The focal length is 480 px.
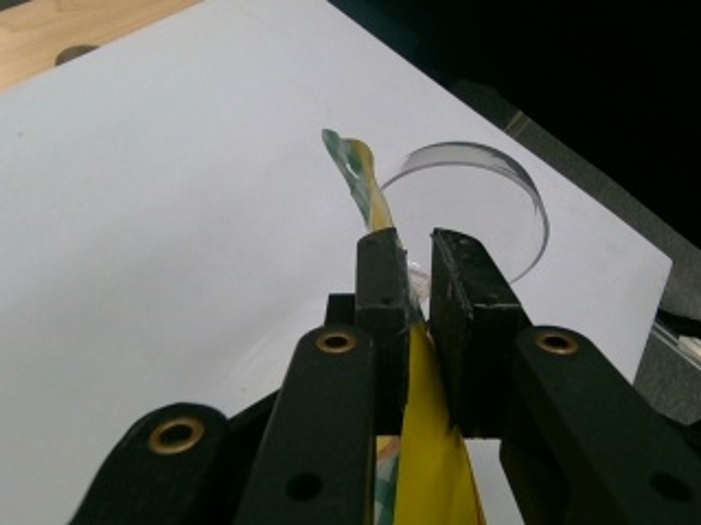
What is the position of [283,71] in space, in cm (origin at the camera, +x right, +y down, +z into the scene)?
(-6.0, -17.3, 43.2)

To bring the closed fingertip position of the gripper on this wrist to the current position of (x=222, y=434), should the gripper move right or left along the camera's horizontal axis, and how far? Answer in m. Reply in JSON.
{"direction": "left", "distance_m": 0.030}

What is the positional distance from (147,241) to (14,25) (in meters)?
0.248

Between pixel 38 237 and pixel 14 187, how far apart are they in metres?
0.042

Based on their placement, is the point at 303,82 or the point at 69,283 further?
the point at 303,82

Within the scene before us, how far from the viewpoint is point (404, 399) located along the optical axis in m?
0.083

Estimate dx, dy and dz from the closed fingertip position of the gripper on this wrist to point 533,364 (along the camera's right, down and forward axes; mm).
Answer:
(12, 13, -44)

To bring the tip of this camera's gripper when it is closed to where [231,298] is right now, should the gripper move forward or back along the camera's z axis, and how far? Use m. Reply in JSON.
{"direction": "forward", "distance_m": 0.208}

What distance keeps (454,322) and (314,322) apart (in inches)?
9.68

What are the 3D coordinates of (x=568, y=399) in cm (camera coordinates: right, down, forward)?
(2.8, 1.8, 6.0)

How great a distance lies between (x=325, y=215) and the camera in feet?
1.216

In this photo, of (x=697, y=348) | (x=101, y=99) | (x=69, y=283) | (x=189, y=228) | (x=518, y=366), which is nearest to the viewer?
(x=518, y=366)

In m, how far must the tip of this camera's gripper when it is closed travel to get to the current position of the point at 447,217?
0.103

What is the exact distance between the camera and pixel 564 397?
6.0cm

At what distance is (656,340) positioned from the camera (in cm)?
131.2

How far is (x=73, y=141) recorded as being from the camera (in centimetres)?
34.3

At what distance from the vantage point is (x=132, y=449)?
5.7 centimetres

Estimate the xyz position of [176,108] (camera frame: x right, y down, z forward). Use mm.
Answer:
(-137, -122, 381)

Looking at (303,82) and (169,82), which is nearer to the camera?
(169,82)

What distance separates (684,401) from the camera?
1243mm

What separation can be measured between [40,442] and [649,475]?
11.51 inches

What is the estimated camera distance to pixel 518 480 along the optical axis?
0.074 m

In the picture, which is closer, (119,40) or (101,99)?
(101,99)

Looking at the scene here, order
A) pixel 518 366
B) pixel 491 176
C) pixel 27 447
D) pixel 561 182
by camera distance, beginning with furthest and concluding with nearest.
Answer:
pixel 561 182 > pixel 27 447 > pixel 491 176 > pixel 518 366

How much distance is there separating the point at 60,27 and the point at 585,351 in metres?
0.497

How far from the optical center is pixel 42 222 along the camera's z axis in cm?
31.0

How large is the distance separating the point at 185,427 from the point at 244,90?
0.391 metres
